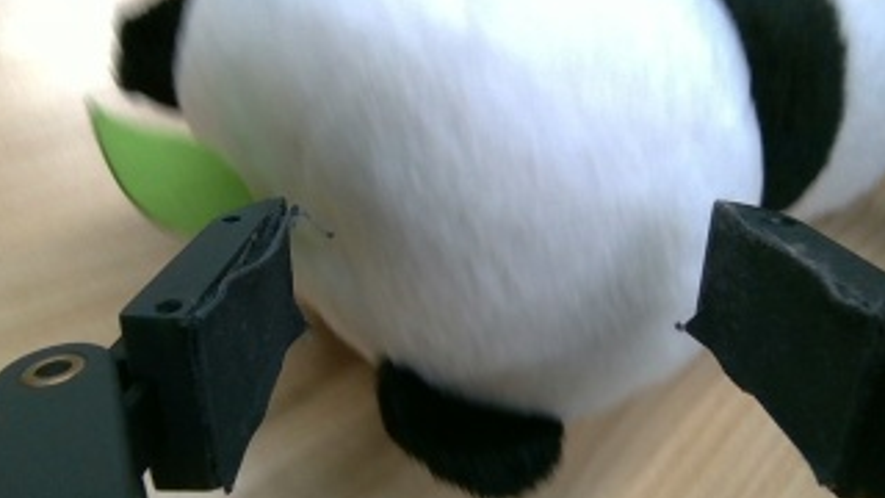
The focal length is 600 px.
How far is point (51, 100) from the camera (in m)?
0.192
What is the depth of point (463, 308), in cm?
11.1
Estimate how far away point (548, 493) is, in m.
0.156
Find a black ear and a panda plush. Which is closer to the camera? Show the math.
Black ear: at (488, 446), depth ≈ 12.4 cm
Panda plush: at (504, 73), depth ≈ 9.9 cm
Comparison: 9.9 < 12.4
Closer to the camera: panda plush
